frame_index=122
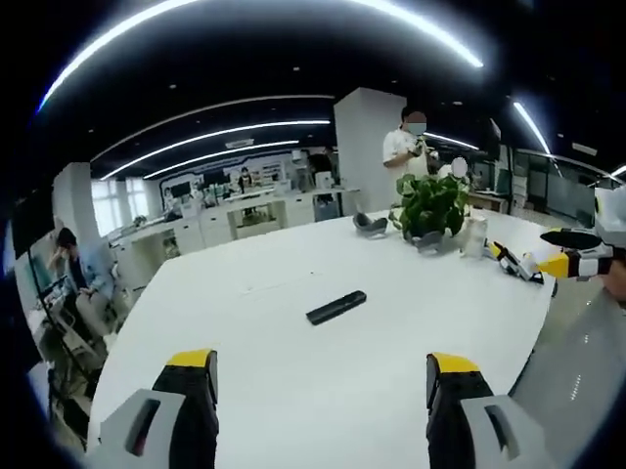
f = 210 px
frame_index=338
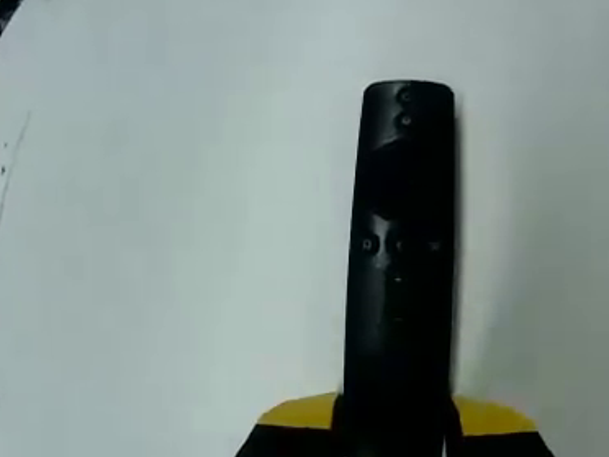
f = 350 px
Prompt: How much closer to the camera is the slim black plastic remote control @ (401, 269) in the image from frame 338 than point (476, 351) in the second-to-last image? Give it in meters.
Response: 0.159 metres

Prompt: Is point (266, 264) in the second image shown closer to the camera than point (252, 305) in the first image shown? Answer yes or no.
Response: yes

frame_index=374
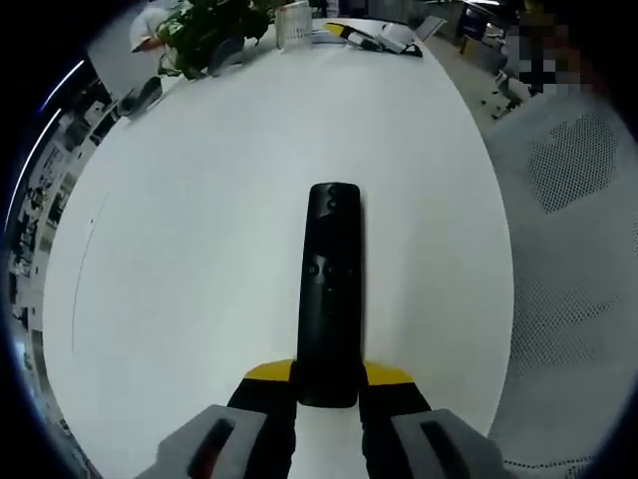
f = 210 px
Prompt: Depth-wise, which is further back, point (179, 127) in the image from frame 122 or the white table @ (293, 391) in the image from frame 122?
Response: point (179, 127) in the image from frame 122

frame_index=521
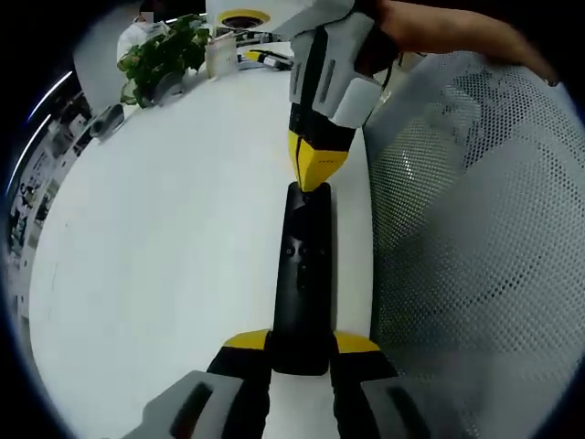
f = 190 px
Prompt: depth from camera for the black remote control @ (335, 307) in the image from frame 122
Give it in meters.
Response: 0.453 metres

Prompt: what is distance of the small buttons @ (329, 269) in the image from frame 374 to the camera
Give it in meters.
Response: 0.117 metres

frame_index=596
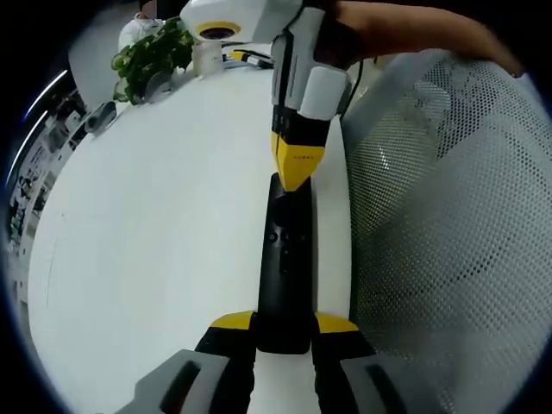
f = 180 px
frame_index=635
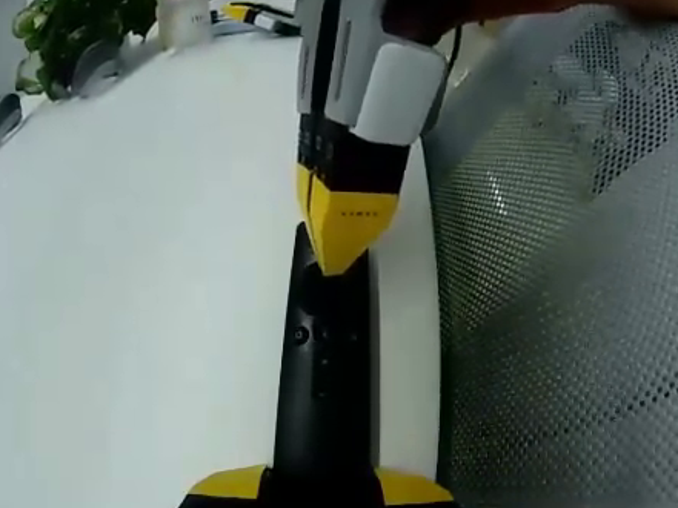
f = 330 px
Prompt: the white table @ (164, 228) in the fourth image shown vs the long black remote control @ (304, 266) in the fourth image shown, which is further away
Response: the white table

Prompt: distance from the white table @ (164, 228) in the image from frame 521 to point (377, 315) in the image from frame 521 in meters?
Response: 0.212 metres

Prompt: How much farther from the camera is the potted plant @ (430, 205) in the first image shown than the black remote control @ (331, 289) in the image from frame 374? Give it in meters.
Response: 0.575 metres

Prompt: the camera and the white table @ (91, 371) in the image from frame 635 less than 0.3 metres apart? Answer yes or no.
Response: yes

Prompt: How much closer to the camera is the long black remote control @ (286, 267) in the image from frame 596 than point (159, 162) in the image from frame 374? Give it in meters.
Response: 0.070 metres

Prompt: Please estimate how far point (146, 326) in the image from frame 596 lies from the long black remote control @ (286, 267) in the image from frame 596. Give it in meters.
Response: 0.144 metres

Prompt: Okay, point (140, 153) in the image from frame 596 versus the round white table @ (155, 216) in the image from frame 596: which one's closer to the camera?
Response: the round white table @ (155, 216) in the image from frame 596

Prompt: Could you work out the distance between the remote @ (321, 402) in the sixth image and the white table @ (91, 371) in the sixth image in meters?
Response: 0.125 metres

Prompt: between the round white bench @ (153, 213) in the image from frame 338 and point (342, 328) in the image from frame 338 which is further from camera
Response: the round white bench @ (153, 213) in the image from frame 338

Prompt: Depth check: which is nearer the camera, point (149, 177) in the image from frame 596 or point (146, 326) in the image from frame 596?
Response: point (146, 326) in the image from frame 596

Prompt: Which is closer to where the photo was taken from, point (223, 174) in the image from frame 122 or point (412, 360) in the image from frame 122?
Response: point (412, 360) in the image from frame 122

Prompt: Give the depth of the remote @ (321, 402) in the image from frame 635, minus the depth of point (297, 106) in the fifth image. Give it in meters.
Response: 0.032 metres

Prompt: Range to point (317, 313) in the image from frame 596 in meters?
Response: 0.110 metres

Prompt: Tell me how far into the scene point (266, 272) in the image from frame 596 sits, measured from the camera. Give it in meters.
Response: 0.128 metres

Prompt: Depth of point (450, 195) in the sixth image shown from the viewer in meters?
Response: 0.197 metres

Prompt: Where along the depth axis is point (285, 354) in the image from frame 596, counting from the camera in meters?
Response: 0.101 metres

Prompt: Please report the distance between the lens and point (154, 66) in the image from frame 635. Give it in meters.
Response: 0.401 metres

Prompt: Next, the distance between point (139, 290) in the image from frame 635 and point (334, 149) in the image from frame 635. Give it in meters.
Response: 0.135 metres

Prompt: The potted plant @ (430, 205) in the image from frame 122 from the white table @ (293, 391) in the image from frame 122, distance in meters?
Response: 0.727 metres

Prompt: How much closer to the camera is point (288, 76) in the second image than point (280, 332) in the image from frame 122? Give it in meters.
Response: 0.247 metres

